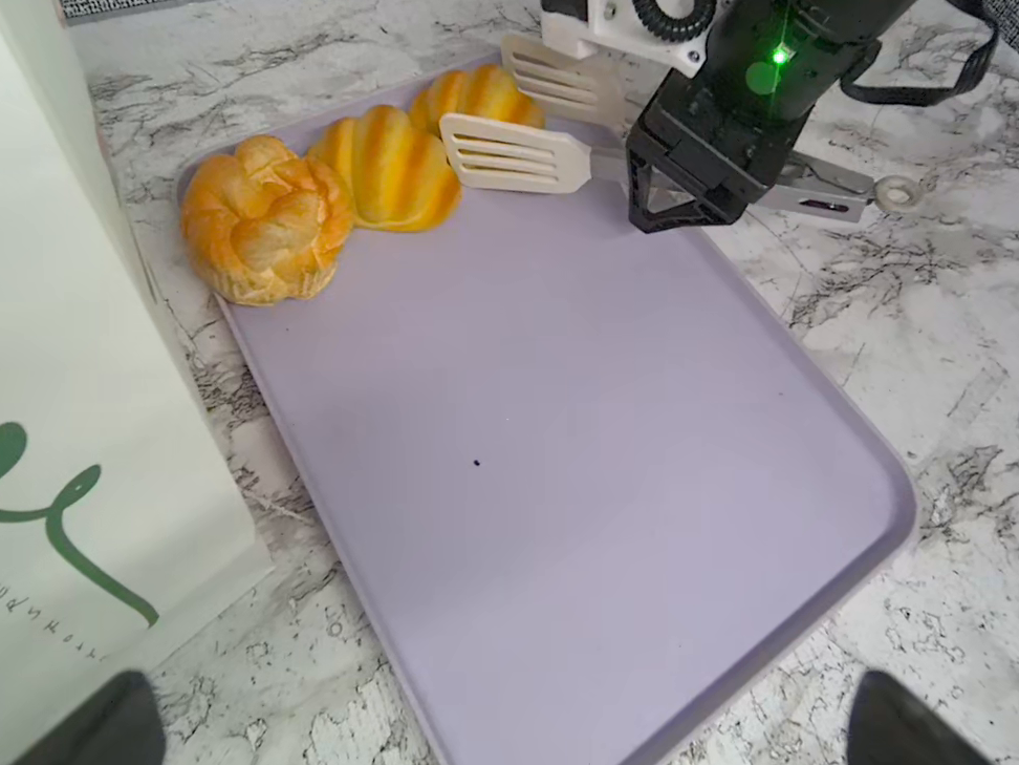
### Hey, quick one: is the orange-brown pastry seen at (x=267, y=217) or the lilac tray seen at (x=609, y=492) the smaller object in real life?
the orange-brown pastry

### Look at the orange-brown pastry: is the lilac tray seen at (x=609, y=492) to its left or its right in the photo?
right

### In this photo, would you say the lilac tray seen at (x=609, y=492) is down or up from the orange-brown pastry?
down

